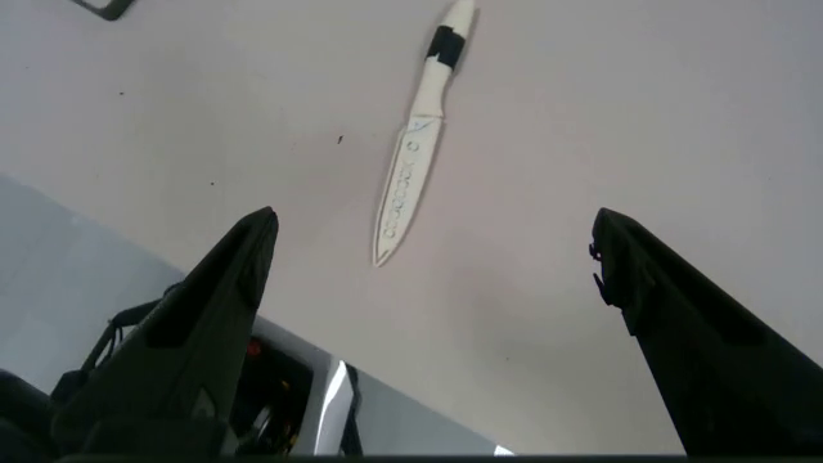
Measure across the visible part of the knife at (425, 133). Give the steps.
Physical span: about 2.3 cm
Endpoints: (404, 127), (439, 137)
Apparent span = sqrt((439 - 404)^2 + (137 - 127)^2) = 36 px
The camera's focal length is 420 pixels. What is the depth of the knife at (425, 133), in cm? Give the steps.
Depth = focal length * physical span / apparent span = 420 * 2.3 / 36 = 26.8 cm
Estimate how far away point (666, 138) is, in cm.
26.6
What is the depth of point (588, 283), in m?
0.257
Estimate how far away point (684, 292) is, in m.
0.087
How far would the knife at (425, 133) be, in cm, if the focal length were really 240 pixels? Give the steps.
Depth = focal length * physical span / apparent span = 240 * 2.3 / 36 = 15.3 cm
